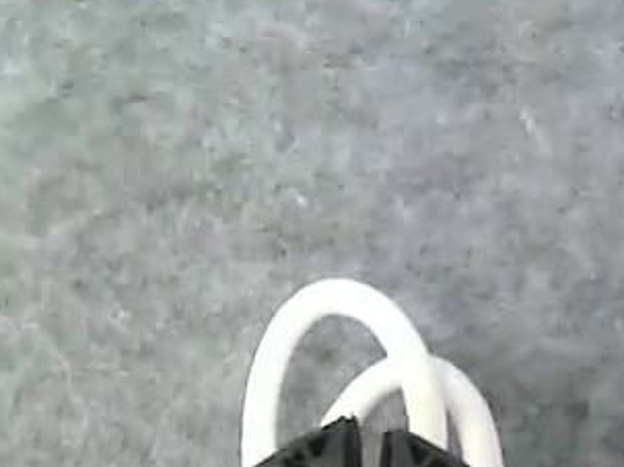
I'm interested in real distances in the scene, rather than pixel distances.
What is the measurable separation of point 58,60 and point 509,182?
101mm

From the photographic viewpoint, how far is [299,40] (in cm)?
19.7

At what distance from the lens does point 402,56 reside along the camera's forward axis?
0.619ft

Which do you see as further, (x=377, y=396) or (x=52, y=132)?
(x=52, y=132)

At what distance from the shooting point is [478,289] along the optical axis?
164 mm

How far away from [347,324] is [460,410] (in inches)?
1.28

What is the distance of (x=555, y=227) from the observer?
0.542ft

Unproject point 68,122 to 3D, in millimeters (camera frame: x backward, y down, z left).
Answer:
(-202, -22, 49)

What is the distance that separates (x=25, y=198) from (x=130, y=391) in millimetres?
49

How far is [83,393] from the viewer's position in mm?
176

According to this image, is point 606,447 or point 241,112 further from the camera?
point 241,112

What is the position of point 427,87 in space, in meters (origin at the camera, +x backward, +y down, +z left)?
(-0.184, -0.029, -0.023)

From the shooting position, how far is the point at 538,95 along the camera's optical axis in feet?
0.58

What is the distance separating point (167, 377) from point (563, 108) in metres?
0.09

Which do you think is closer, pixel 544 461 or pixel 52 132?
pixel 544 461

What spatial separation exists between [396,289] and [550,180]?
0.116ft

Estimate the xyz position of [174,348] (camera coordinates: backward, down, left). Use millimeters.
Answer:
(-175, 21, 25)

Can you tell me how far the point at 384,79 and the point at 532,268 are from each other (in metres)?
0.05

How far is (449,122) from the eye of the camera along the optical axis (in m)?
0.18

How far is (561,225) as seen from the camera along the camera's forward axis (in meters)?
0.17

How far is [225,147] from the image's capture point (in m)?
0.19
